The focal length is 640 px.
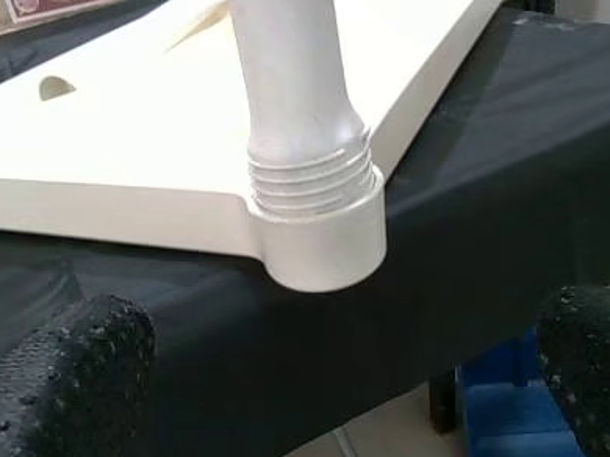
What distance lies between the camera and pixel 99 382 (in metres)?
0.078

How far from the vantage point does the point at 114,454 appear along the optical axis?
81 millimetres

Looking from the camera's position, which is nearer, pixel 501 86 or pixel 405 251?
pixel 405 251

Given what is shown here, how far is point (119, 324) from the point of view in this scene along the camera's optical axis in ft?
0.289

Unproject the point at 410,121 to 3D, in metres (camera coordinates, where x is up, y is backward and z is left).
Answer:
(0.053, -0.323, -0.053)

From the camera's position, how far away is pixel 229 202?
25.6 centimetres

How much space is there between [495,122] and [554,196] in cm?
5.6

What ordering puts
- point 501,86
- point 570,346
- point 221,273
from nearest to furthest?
point 570,346 < point 221,273 < point 501,86

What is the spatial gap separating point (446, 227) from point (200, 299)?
0.107 meters

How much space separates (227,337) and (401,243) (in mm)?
80

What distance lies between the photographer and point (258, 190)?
0.741 ft

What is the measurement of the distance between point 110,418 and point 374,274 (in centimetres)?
18.4

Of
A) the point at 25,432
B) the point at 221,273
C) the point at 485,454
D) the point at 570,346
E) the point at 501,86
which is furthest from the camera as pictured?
the point at 485,454

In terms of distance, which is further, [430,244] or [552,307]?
[430,244]

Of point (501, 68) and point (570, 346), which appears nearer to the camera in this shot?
point (570, 346)

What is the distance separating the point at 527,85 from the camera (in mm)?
377

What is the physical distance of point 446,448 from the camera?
95.7cm

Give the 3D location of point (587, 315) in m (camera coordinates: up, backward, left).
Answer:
(-0.012, -0.091, -0.040)

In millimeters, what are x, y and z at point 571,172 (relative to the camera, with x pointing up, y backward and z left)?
(26, -303, -126)

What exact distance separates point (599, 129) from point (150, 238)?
218 millimetres

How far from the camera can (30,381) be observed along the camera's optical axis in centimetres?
7.0

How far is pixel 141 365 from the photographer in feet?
0.313

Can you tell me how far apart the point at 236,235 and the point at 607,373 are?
192 mm
